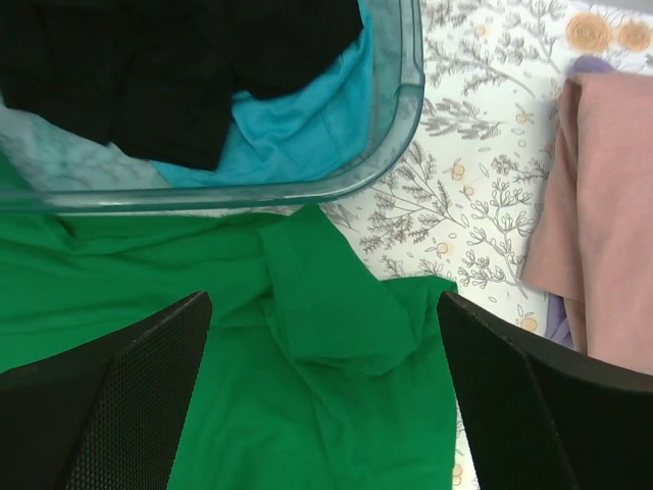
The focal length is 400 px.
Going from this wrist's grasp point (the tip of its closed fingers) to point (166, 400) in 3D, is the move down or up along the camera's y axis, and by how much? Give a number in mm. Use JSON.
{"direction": "down", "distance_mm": 22}

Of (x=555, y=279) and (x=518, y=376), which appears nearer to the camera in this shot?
(x=518, y=376)

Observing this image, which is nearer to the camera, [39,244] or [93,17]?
[93,17]

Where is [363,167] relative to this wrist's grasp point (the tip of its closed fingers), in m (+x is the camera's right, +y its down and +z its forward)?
(0.025, -0.071, 0.107)

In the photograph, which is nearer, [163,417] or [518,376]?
[518,376]

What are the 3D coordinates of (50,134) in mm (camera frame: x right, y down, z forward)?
(-245, -102, 352)

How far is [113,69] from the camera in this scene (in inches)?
12.69

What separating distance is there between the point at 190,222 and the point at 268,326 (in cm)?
10.9

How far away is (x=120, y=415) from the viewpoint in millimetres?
86

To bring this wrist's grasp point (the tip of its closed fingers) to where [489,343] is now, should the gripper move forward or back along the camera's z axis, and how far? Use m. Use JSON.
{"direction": "back", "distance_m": 0.047}

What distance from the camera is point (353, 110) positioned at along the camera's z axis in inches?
13.17

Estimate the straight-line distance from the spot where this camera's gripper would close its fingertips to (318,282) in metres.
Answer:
0.151

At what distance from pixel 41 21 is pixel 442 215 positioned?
353mm

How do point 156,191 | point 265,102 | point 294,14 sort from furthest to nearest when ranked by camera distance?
1. point 265,102
2. point 294,14
3. point 156,191

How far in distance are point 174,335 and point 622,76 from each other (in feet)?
1.135

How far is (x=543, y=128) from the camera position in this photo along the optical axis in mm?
347

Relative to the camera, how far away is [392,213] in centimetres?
34.1

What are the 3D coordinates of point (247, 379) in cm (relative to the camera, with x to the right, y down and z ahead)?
(-6.2, 10.2, 31.4)

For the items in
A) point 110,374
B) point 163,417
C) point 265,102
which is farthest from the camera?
point 265,102

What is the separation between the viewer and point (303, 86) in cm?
32.9

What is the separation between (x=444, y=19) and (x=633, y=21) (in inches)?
6.68

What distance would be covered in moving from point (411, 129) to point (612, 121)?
150 millimetres

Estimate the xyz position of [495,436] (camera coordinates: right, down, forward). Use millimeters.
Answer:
(42, 46, 99)

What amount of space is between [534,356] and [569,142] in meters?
0.280

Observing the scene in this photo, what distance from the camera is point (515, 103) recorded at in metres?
0.351

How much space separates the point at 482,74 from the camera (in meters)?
0.355

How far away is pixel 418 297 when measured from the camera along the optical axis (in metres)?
0.320
